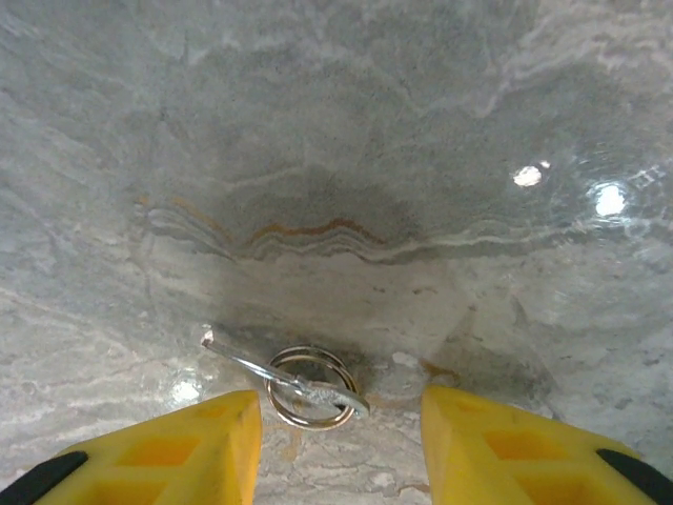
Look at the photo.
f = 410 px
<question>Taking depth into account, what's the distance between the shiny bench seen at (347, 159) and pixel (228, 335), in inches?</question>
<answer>2</answer>
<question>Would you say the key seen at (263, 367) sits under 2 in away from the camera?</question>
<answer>No.</answer>
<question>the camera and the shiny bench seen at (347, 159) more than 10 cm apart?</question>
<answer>No.</answer>
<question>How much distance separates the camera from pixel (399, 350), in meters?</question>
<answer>0.09</answer>
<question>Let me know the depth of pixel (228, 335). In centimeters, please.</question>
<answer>9</answer>
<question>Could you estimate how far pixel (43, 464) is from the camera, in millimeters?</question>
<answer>62</answer>
